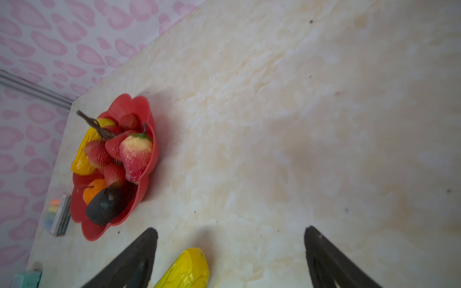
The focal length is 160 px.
[request] Would you say the avocado is narrower than 10 cm?
[reply] Yes.
[request] Looking through the camera, how would the fruit bowl at [125, 105] have to move, left/right, up/down and forward/back, to end up at the orange at [96, 185]? [centimeters] No need to be exact.
[reply] 4 cm left; 15 cm down; 3 cm back.
[request] Starting at the avocado in the picture, would you move down or up to reach the fruit bowl at [125, 105]?
[reply] Up.
